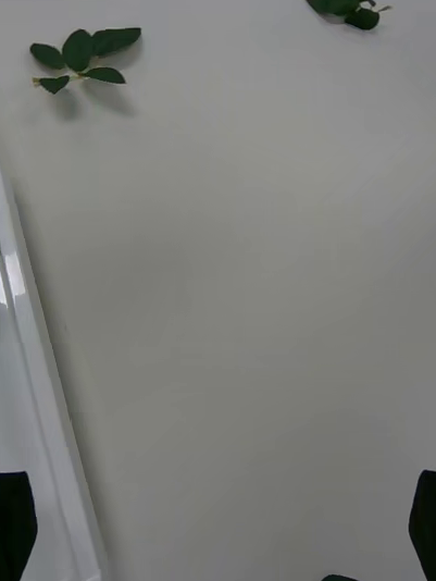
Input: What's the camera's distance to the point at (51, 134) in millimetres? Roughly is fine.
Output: 409
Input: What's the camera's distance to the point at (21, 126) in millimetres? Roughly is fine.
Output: 404
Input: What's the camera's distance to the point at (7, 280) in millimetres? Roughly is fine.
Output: 344
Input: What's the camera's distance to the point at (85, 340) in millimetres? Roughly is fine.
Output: 356
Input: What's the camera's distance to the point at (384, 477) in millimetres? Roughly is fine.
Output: 377
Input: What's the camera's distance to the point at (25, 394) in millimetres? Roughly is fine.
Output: 322
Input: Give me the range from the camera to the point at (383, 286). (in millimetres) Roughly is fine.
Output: 439
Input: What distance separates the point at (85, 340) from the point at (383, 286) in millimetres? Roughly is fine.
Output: 296
